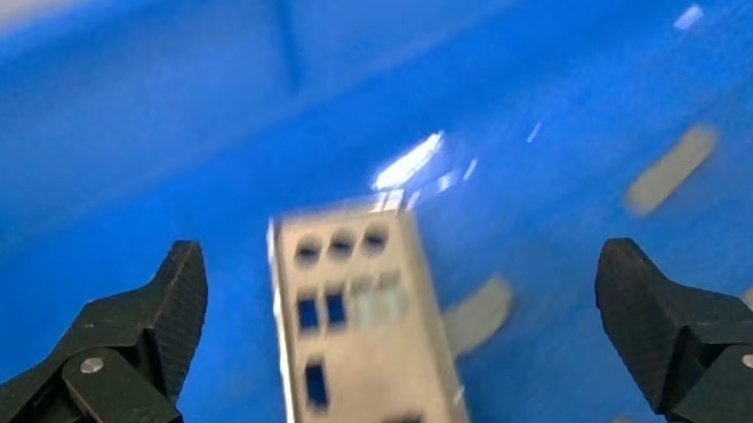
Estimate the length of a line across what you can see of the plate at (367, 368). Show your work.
True size: about 4.9 cm
Opposite edges: (282, 370), (452, 352)
Size in the image = sqrt((452 - 282)^2 + (370 - 352)^2) = 171 px
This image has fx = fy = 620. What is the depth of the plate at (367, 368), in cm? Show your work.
Depth = focal length * true size / size in the image = 620 * 4.9 / 171 = 17.8 cm
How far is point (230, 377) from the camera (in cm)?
18.5
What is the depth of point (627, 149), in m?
0.226
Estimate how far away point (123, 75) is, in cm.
20.1
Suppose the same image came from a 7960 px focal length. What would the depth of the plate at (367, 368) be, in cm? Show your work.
Depth = focal length * true size / size in the image = 7960 * 4.9 / 171 = 228.1 cm
